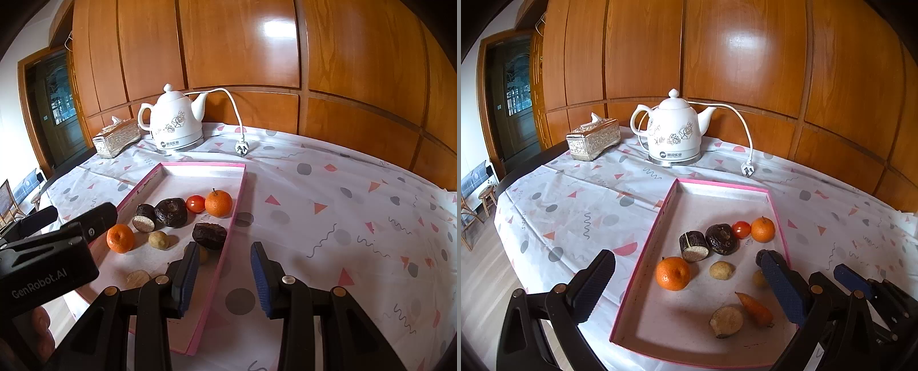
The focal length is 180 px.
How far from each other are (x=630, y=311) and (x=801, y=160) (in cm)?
56.4

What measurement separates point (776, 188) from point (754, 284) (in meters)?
0.248

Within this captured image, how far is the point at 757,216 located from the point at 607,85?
74.7cm

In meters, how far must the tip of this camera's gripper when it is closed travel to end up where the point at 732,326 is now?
0.098

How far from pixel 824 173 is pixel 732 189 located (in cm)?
36.9

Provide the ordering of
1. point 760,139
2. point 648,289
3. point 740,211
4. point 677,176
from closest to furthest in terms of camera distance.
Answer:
point 648,289 → point 740,211 → point 677,176 → point 760,139

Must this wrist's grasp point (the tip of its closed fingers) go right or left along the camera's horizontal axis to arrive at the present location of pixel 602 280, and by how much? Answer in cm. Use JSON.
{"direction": "left", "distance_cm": 4.8}

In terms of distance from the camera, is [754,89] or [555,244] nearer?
[555,244]

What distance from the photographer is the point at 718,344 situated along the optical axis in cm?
13.5

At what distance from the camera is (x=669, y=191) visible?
301mm

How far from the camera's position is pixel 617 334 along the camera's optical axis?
0.124 meters

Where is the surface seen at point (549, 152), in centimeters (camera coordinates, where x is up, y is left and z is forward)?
(20.6, 61.4, 58.0)

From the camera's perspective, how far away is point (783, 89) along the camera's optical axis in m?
0.363

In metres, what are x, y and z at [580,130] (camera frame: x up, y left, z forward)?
(0.216, 0.337, 0.446)

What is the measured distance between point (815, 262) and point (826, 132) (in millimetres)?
392

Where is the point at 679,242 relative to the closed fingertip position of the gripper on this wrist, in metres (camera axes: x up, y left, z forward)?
(-0.028, 0.012, 0.116)

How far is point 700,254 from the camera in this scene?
0.698 feet

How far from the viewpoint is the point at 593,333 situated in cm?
13.0

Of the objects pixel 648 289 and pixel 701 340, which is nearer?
pixel 701 340

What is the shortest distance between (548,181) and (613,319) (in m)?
0.438

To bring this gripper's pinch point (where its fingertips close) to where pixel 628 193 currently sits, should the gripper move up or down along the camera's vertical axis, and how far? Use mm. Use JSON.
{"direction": "up", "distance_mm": 47}

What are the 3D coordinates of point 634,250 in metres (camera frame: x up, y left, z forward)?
(-0.074, 0.076, 0.235)

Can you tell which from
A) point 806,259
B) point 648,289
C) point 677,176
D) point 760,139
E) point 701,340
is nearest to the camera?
point 701,340

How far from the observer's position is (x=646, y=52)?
0.441m

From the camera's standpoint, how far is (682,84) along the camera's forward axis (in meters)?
0.484

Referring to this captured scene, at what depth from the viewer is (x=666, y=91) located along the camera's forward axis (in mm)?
512
